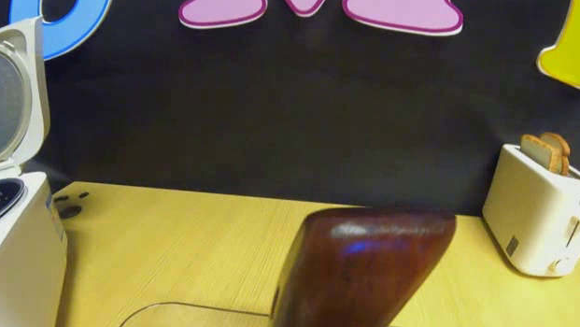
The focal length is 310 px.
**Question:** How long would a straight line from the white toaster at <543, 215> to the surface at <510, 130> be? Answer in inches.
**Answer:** about 7.0 inches

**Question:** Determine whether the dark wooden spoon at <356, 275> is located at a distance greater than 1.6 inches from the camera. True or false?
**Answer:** true

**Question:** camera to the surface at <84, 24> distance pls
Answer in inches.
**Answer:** about 12.1 inches

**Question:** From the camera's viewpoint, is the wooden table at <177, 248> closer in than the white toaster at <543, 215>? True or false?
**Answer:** false

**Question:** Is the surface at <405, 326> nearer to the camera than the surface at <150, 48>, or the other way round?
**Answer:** the surface at <405, 326>

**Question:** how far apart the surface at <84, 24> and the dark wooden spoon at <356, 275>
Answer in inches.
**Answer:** about 18.7 inches

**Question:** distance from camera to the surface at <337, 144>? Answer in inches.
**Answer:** about 17.7 inches

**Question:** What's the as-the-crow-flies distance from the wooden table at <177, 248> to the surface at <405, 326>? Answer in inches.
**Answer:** about 12.7 inches

